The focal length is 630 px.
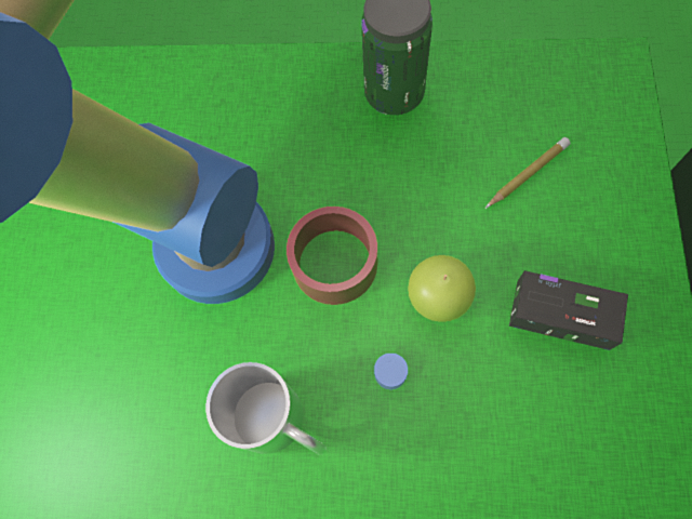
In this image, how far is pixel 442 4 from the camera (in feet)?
6.322

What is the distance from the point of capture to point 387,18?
607 mm

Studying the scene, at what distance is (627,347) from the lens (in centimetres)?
62.9

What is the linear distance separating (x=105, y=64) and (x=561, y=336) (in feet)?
2.042

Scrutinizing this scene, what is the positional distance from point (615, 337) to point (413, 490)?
0.787 ft

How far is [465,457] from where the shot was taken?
60.2cm

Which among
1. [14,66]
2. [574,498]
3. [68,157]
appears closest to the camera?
[14,66]

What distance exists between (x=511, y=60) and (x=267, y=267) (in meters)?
0.383

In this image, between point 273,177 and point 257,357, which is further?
point 273,177

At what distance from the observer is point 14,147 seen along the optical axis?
28.5 centimetres

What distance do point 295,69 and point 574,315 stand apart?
428 mm

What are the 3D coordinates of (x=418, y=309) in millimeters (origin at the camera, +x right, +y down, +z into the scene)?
(72, 49, 617)

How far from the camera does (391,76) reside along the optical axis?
657 mm

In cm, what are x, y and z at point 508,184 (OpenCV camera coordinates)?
(17.7, -8.2, 68.5)

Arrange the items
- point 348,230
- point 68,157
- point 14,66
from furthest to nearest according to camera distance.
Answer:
1. point 348,230
2. point 68,157
3. point 14,66

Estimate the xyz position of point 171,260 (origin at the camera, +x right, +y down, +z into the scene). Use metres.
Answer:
(-0.180, 0.001, 0.648)

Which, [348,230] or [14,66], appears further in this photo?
[348,230]

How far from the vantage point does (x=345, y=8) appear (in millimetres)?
1942

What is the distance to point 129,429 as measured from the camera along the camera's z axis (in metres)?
0.627

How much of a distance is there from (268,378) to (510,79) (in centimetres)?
44.4

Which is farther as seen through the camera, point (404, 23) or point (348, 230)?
point (348, 230)

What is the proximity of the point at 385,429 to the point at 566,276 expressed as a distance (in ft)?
0.807

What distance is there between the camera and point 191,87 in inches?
29.94
